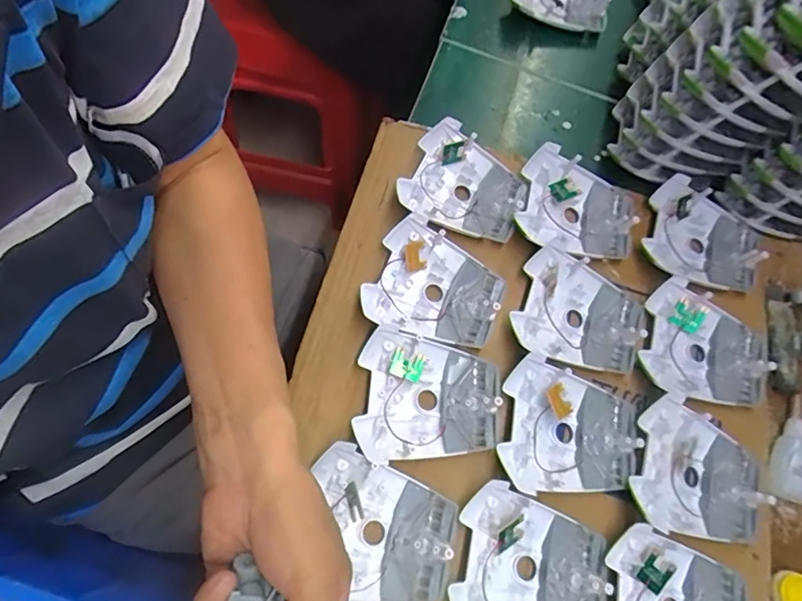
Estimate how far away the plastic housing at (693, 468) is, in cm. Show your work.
Edge pixels: (668, 393), (668, 533)
Actual span ≈ 10.9 cm
Span in the image = 533 − 393 = 140 px
Focal length ≈ 520 px
Depth = focal length × actual span / span in the image = 520 × 10.9 / 140 = 40.5 cm
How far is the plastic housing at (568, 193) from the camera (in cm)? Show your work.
Edge pixels: (528, 189), (637, 218)
Actual span ≈ 10.2 cm
Span in the image = √((637 − 528)² + (218 − 189)²) = 113 px
Depth = focal length × actual span / span in the image = 520 × 10.2 / 113 = 46.9 cm
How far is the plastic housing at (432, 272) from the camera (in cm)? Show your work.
Edge pixels: (361, 284), (485, 343)
Actual span ≈ 11.3 cm
Span in the image = √((485 − 361)² + (343 − 284)²) = 137 px
Depth = focal length × actual span / span in the image = 520 × 11.3 / 137 = 42.9 cm
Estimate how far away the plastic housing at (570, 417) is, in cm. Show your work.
Edge pixels: (497, 445), (641, 444)
Actual span ≈ 11.1 cm
Span in the image = √((641 − 497)² + (445 − 444)²) = 144 px
Depth = focal length × actual span / span in the image = 520 × 11.1 / 144 = 40.1 cm
